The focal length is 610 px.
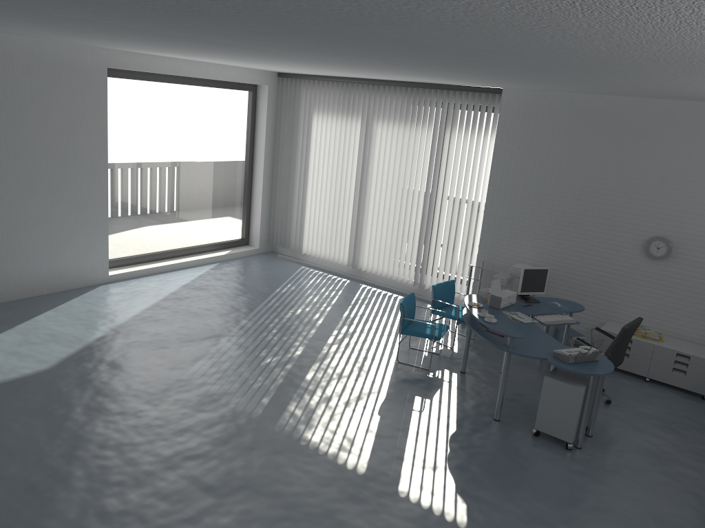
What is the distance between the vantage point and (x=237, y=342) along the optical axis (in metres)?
7.12

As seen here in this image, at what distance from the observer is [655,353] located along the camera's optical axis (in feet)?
23.1

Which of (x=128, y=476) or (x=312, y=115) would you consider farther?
(x=312, y=115)

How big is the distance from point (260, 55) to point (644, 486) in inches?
210

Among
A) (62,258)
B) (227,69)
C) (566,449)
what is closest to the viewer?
(566,449)

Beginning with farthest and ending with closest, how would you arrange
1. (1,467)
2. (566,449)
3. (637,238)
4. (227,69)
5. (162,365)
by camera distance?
(227,69) → (637,238) → (162,365) → (566,449) → (1,467)

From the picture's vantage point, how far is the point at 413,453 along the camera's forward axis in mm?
5195

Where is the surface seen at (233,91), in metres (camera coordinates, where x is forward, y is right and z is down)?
(10.23, -1.99, -2.90)

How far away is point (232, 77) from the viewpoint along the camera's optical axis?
972 centimetres

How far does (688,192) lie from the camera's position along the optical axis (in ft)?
23.0

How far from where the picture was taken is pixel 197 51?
260 inches

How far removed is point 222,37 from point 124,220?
17.4 ft

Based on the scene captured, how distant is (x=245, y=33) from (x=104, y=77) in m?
4.84

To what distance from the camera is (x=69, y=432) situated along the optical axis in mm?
5014

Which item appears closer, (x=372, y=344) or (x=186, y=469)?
(x=186, y=469)

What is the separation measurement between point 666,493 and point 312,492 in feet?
9.48

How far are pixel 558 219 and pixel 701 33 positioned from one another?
5.85 m

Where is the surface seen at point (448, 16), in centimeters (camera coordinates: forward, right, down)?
(245, 39, -99)

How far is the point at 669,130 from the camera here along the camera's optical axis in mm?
7023

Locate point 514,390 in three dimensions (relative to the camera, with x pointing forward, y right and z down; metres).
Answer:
(6.57, 1.75, 1.37)

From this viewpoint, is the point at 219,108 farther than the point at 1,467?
Yes

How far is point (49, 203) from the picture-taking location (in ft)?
25.7

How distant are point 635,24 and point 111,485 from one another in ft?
14.1
